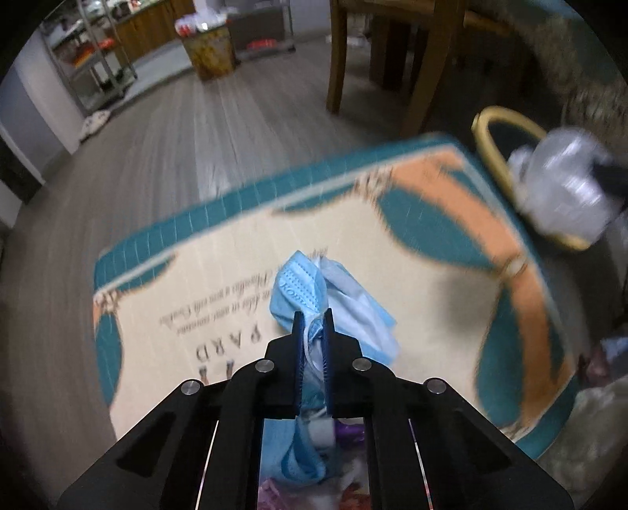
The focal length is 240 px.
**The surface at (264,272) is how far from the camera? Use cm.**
20.5 centimetres

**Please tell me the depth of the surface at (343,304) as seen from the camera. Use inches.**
6.0 inches

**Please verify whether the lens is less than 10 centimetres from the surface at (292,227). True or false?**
false

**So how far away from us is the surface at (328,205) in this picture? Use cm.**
22.7 centimetres

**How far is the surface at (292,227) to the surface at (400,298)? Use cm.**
11.5 centimetres

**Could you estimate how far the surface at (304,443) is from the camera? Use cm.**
12.1 centimetres

